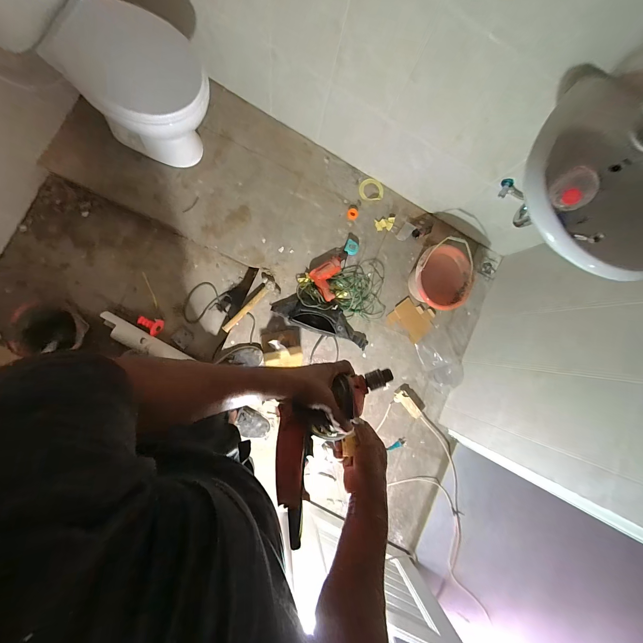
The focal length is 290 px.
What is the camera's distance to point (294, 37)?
1023 millimetres

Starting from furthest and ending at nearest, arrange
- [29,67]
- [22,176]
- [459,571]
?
[459,571], [22,176], [29,67]

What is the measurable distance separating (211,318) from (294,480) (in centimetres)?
112.2

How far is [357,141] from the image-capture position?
1333 mm

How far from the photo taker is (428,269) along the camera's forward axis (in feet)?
4.852

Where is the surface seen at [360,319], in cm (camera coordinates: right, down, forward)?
(19.3, -0.8, 144.3)

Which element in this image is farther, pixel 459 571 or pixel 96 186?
pixel 459 571

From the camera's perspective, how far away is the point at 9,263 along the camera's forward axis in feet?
4.085

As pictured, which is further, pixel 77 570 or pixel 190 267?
pixel 190 267

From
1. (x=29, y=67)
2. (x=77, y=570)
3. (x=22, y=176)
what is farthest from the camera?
(x=22, y=176)

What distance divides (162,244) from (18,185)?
23.44 inches

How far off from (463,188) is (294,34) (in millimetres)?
863

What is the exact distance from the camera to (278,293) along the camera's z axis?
1386mm

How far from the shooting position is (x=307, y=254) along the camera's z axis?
1407mm

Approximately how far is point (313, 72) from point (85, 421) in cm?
136.9

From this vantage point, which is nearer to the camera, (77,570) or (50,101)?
(77,570)

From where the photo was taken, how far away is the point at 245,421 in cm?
125.7

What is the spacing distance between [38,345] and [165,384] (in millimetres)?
1227

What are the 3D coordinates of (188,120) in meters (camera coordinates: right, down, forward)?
(-0.473, -0.712, 1.033)

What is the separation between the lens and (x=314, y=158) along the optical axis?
4.709ft

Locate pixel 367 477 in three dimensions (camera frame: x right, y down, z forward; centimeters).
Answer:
(7.4, 25.2, 47.2)

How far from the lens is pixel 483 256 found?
1.602 m

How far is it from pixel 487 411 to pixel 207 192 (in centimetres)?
164.9
